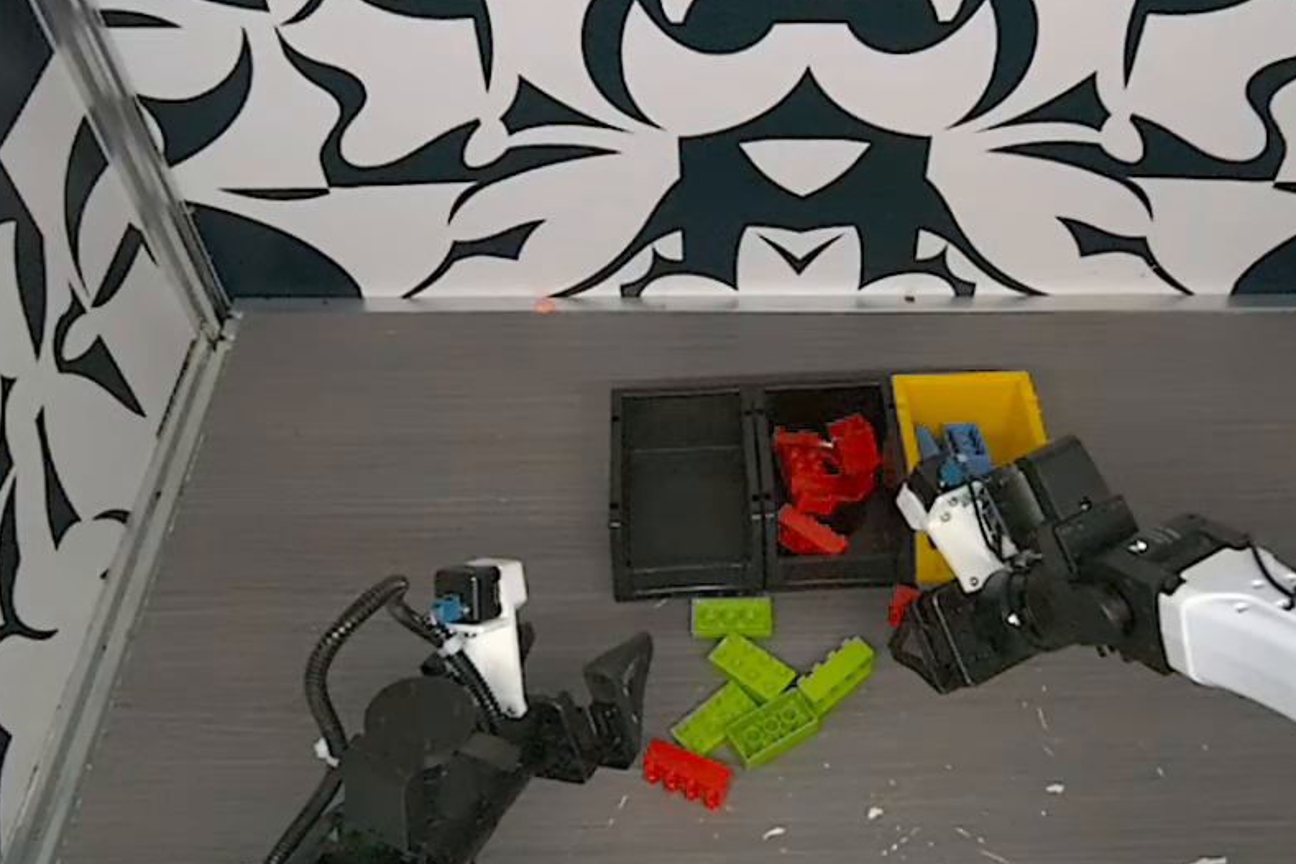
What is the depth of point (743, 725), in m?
0.934
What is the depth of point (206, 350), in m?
1.271
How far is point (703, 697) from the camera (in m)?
0.963
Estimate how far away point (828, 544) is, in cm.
102.4
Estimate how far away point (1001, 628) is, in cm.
78.9
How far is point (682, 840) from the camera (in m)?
0.913
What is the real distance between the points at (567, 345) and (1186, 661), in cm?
76.7
